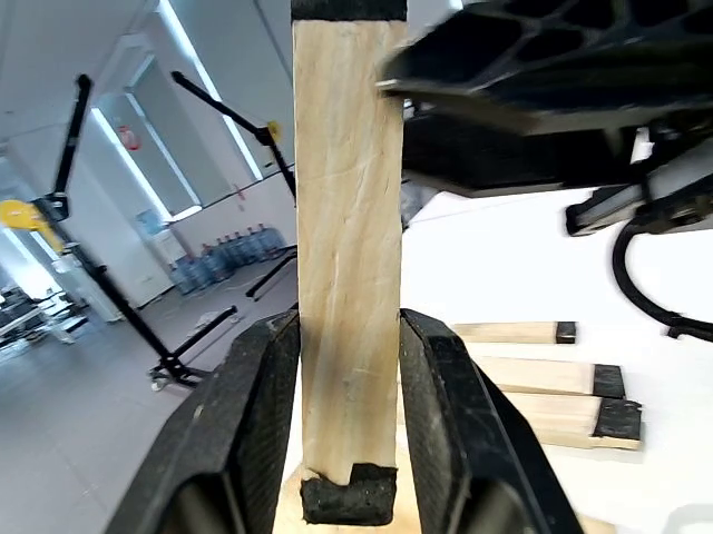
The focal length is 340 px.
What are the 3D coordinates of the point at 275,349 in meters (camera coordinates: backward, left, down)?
(-0.077, 0.018, 0.013)

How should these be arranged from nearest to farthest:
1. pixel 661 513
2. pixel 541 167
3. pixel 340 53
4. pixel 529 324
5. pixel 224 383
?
1. pixel 224 383
2. pixel 340 53
3. pixel 541 167
4. pixel 661 513
5. pixel 529 324

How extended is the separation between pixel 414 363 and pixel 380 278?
0.082 feet

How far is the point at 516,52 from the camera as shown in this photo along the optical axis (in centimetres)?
6.7

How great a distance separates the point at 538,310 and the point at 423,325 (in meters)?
0.37

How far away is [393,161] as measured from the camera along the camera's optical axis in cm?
8.8

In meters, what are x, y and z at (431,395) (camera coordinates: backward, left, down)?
(-0.064, -0.014, 0.020)

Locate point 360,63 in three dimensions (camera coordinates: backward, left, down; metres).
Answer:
(-0.084, -0.001, -0.057)

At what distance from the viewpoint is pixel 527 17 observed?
66mm

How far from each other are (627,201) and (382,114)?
9.0 centimetres

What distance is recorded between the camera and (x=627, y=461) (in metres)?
0.24

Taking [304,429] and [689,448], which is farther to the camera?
[689,448]

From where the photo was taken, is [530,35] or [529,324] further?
[529,324]

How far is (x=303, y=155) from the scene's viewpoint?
0.09 metres

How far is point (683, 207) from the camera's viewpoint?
96 millimetres

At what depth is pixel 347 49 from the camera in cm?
8.4

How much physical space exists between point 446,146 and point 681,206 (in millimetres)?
69

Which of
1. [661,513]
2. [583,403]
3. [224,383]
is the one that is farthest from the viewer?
[583,403]

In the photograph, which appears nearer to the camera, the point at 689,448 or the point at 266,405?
the point at 266,405

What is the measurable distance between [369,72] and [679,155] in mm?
88

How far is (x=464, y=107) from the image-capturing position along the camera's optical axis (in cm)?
7.5

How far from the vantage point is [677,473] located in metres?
0.22

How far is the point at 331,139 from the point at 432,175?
0.03m
